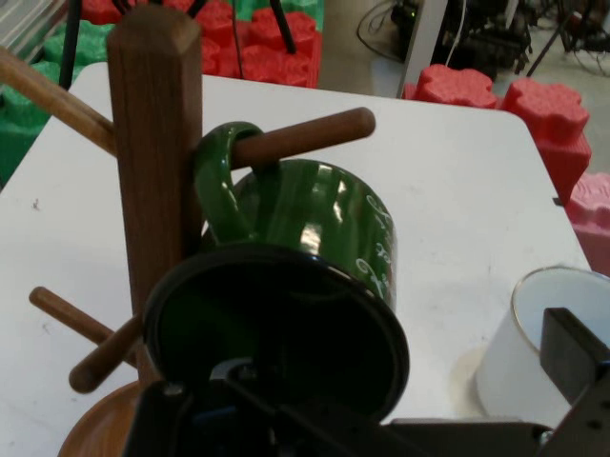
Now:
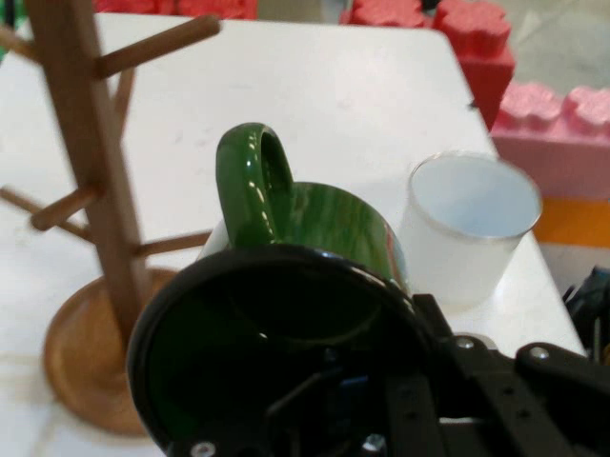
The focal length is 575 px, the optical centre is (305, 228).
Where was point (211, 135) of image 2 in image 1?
hidden
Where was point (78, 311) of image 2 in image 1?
[103, 424]
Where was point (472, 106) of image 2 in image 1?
[559, 201]
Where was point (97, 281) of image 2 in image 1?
[128, 387]
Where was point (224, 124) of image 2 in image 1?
hidden
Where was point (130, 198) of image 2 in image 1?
hidden
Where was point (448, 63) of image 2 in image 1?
[529, 150]
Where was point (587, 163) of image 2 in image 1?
out of view
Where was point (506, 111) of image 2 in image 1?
[575, 202]
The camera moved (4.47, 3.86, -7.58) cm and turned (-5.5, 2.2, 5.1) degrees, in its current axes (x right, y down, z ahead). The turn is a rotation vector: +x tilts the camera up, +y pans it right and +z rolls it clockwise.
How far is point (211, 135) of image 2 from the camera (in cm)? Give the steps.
In image 1: hidden, so can't triangulate
Estimated depth ~ 67.3 cm
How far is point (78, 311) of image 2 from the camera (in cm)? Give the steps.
In image 1: (103, 424)
Lens distortion: small
Corrected for the turn = (103, 424) rotated by (5.5, -2.2, -5.1) degrees = (100, 384)
Shift in y = 384 - 311 = 73 px
Pixels from centre = 384 - 228 = 156 px
Depth = (focal length * move down - pixels from centre * move ahead) / shift = (575 * 3.86 - 156 * (-7.58)) / 73 = (2219.5 - (-1182.48)) / 73 = 3401.98 / 73 = 46.6 cm
